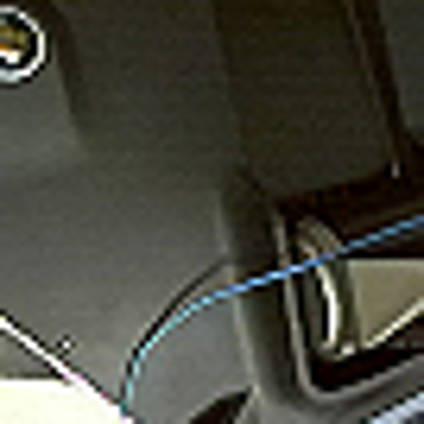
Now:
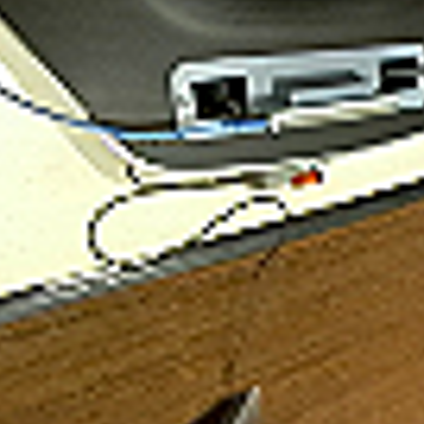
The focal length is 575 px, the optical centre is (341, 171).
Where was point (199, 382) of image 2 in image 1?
out of view
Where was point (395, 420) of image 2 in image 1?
out of view
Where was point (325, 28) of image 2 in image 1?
[396, 389]
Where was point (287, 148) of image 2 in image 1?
out of view
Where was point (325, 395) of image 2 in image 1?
out of view
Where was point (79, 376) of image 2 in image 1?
out of view
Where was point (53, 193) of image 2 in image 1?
out of view
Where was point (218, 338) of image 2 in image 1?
out of view
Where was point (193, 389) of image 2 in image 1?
out of view
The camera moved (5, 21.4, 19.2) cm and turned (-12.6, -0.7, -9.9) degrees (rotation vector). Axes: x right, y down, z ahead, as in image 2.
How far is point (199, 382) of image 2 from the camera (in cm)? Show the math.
Same point in image 1: out of view, so can't triangulate
Estimated depth ≈ 91.3 cm
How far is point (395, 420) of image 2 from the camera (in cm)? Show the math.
Same point in image 1: out of view, so can't triangulate
Estimated depth ≈ 119.3 cm
